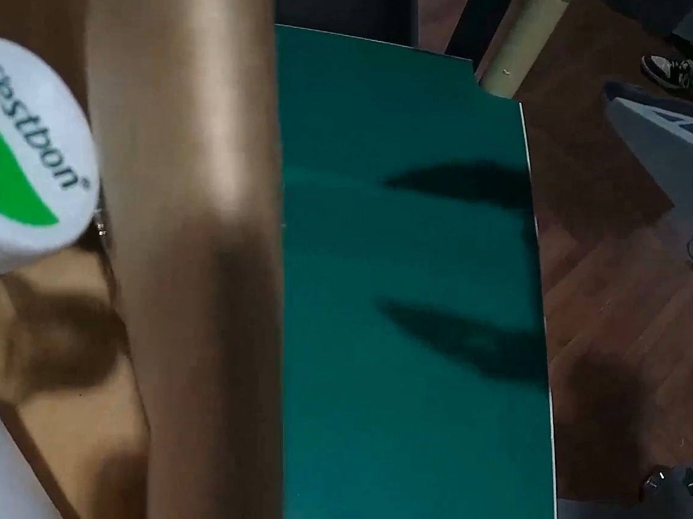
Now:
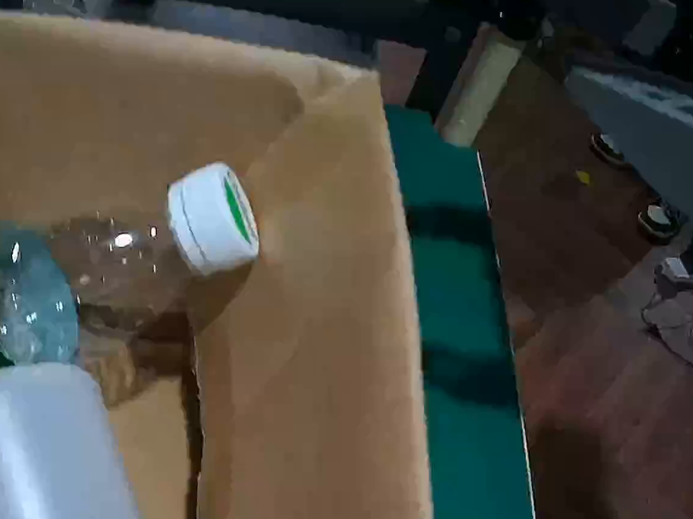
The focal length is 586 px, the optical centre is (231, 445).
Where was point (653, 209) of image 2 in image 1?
out of view
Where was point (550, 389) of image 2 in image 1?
[592, 321]
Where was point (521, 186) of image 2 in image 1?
[572, 105]
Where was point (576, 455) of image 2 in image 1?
[613, 391]
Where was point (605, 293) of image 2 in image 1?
[653, 222]
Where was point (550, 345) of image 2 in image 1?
[594, 276]
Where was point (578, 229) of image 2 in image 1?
[629, 153]
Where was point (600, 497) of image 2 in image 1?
[634, 435]
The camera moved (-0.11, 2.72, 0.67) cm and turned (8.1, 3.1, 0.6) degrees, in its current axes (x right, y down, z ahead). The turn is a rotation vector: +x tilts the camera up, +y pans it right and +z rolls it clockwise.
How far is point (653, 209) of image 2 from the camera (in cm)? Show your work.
Same point in image 1: out of view, so can't triangulate
Depth by eye ≈ 163.9 cm
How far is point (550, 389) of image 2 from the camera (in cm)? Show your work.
Same point in image 1: (592, 321)
Lens distortion: too large to triangulate
Depth by eye ≈ 128.3 cm
